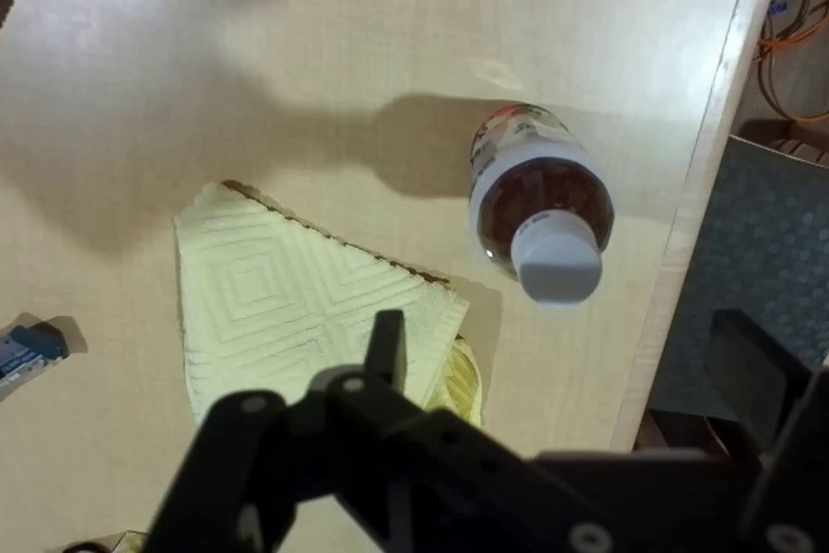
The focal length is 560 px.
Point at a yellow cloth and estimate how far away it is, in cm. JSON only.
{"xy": [305, 299], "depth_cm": 40.1}
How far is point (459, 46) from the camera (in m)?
0.36
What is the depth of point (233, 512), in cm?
8.1
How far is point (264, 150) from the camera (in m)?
0.40
